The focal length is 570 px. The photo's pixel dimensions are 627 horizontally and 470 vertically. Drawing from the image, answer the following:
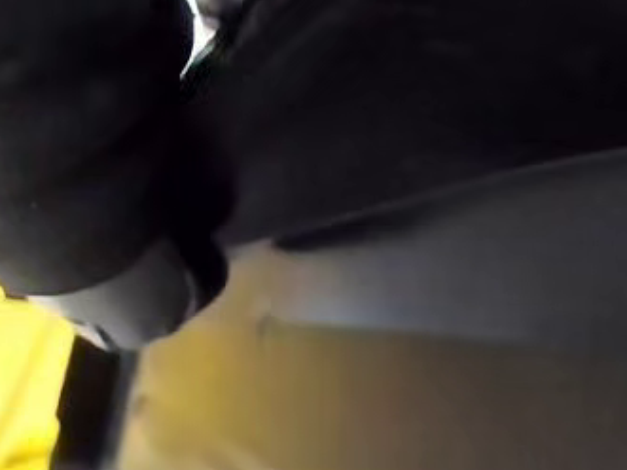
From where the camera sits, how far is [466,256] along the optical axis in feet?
0.357

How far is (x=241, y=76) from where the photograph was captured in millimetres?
93

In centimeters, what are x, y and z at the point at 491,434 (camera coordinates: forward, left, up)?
(13.6, -4.0, -4.5)

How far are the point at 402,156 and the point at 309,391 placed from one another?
82 millimetres

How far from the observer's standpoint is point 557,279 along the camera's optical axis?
4.13 inches

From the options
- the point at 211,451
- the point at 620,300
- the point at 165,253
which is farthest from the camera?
the point at 211,451

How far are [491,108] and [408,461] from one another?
0.094 m

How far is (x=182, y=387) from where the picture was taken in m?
0.164

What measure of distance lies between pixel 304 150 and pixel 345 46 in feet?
0.079

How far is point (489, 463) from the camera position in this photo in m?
0.136

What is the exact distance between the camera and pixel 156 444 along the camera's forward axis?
0.594ft

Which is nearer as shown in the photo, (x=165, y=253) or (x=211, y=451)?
(x=165, y=253)

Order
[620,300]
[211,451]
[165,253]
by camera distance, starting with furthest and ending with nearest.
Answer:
[211,451] > [620,300] > [165,253]

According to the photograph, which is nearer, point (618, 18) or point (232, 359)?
point (618, 18)

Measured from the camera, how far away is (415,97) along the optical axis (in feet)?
0.276

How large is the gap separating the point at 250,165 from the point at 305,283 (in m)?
0.041

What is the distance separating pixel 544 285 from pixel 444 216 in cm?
2.2

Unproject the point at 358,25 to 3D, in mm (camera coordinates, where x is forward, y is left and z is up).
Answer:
(75, -6, 28)

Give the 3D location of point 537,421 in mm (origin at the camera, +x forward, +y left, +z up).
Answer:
(129, -47, -40)

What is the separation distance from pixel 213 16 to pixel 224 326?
86 millimetres

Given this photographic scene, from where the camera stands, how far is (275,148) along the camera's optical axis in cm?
9.8

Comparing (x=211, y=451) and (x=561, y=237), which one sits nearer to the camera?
(x=561, y=237)

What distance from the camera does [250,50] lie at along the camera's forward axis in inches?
3.54
